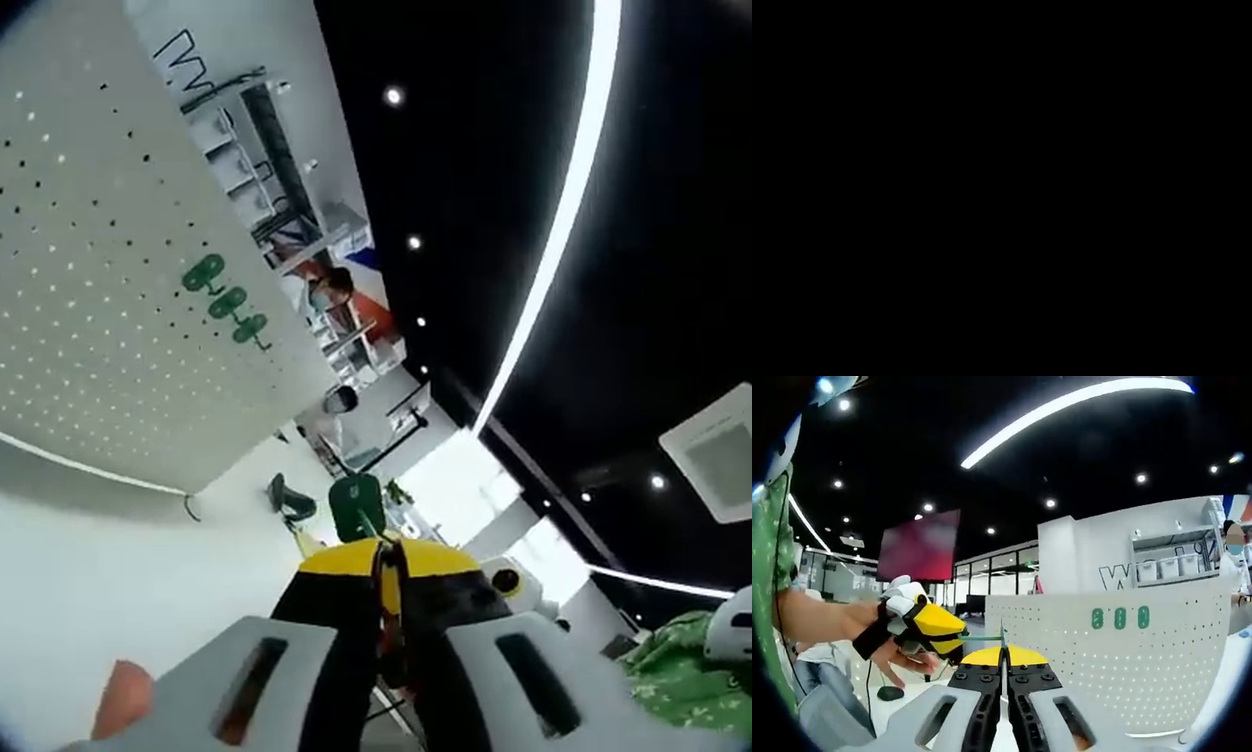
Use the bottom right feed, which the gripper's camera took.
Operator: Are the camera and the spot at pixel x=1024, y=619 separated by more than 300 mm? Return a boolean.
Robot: True
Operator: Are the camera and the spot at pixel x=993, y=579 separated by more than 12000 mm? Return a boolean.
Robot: False
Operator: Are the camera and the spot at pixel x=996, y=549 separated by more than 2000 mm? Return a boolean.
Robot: True
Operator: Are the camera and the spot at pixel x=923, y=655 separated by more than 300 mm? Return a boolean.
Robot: False
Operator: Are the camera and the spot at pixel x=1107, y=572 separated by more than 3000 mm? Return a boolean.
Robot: False
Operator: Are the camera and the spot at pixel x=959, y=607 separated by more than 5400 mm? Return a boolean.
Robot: False
